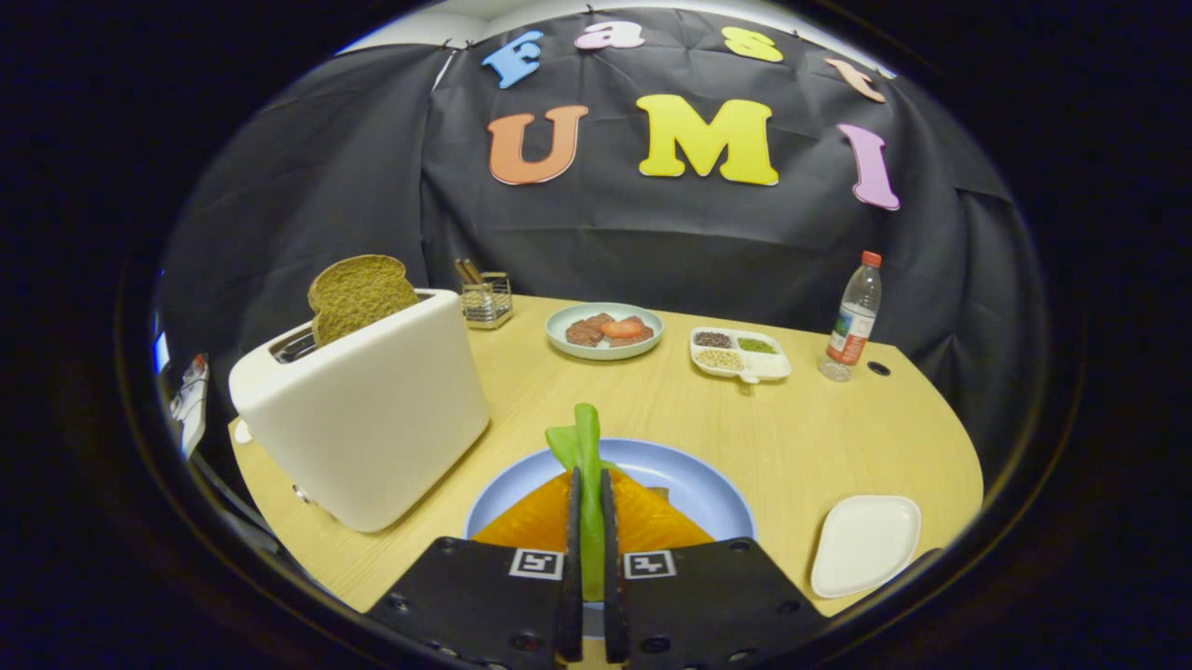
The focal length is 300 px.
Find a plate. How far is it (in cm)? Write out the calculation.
Pixel: (577, 313)
Edges: (547, 331), (662, 331)
Apparent size = 662 - 547 = 115 px
Actual size: about 20.0 cm
Distance from the camera = focal length * actual size / apparent size = 300 * 20.0 / 115 = 52.2 cm
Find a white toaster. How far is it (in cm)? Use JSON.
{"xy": [361, 408], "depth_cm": 13.7}
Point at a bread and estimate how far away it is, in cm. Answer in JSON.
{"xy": [361, 289], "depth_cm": 17.0}
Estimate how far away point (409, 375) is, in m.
0.178
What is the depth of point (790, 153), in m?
0.478
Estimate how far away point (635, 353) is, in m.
0.447
